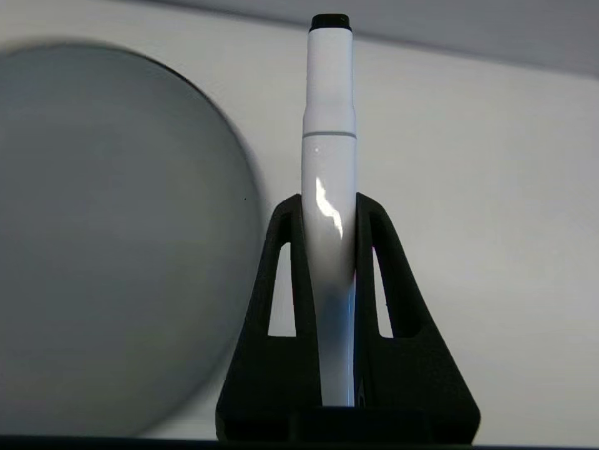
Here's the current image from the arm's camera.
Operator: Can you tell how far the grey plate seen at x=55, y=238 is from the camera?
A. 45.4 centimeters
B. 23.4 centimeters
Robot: B
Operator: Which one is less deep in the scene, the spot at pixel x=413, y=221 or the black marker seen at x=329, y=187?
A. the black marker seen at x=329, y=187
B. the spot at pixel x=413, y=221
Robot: A
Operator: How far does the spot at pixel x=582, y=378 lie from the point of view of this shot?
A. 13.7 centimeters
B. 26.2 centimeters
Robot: B
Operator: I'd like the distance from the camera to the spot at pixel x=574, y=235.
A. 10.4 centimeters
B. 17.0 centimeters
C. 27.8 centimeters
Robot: C
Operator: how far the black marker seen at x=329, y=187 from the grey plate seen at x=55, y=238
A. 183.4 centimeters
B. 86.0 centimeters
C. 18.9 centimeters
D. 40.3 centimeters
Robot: C
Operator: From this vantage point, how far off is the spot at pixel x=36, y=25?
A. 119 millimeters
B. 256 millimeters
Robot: B
